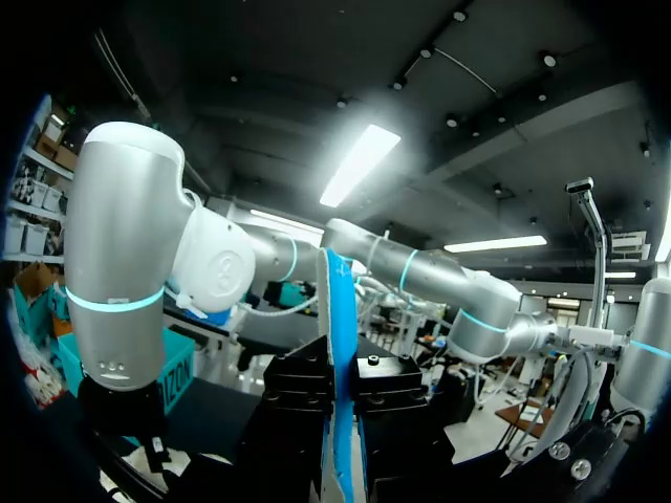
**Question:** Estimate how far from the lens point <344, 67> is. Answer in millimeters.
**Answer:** Approximately 1531 mm.

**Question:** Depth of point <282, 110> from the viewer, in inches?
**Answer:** Around 91.9 in.

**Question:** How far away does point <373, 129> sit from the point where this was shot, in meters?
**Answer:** Approximately 1.563 m.

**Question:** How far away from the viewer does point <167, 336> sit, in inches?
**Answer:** The depth is 20.8 in.

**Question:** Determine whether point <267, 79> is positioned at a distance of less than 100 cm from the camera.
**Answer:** no

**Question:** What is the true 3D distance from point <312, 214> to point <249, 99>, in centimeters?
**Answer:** It comes to 316.3 cm.

